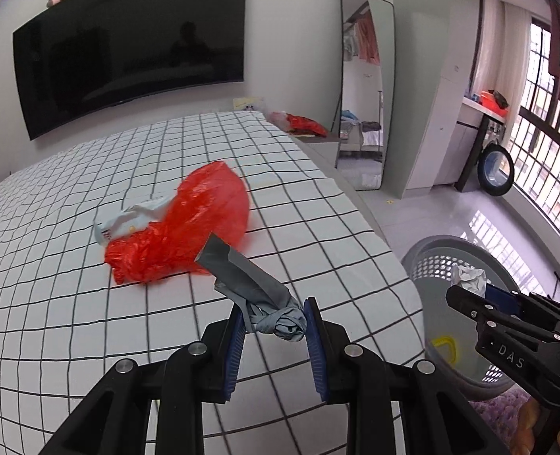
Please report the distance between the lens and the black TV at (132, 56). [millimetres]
864 mm, roughly.
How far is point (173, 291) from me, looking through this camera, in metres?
I'd estimate 0.210 m.
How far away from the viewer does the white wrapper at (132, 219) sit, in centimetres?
The camera is 21.8 cm from the white wrapper at (132, 219).
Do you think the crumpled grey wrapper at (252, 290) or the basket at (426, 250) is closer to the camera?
Going with the crumpled grey wrapper.
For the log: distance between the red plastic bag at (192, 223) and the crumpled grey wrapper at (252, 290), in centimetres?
I'd say 11.0 cm.
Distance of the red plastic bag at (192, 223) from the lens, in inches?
The red plastic bag at (192, 223) sits about 7.6 in away.
